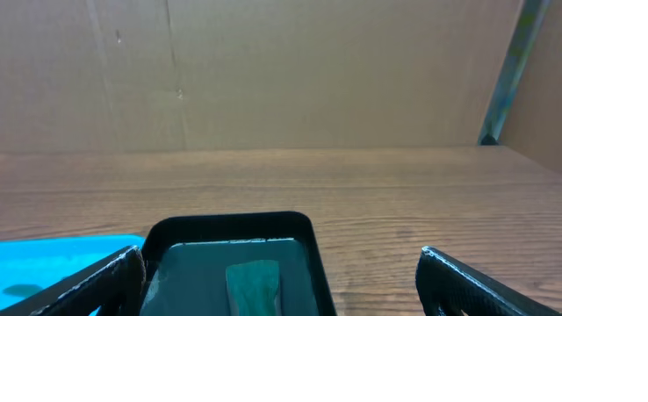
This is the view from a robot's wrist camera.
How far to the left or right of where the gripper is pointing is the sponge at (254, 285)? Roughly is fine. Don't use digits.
left by two centimetres
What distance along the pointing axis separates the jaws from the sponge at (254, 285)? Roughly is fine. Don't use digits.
twelve centimetres
